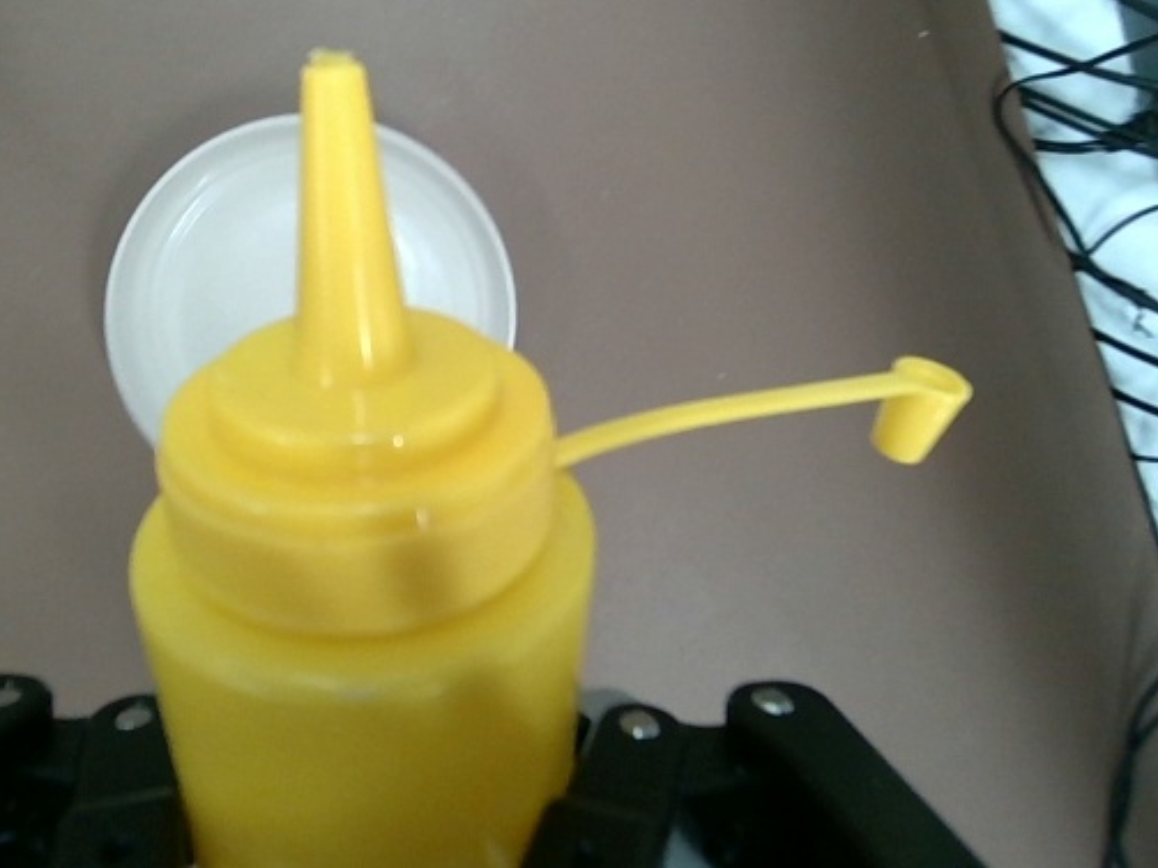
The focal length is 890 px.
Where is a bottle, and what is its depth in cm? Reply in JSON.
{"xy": [362, 551], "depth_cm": 8.3}
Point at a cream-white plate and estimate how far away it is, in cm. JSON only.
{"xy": [206, 256], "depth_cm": 43.8}
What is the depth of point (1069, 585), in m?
0.559
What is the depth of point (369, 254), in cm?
8.7
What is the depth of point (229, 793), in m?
0.089
